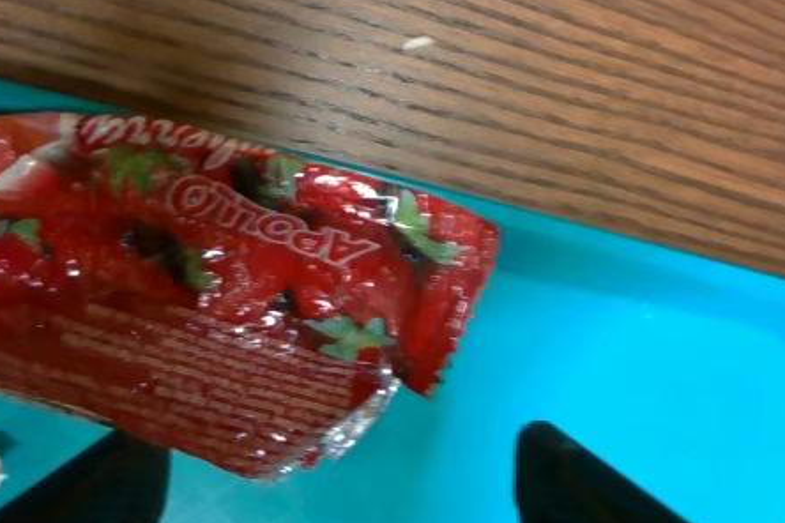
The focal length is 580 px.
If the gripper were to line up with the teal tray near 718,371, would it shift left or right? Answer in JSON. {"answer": "right"}
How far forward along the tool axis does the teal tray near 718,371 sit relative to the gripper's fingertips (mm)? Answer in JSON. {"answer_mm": 43}
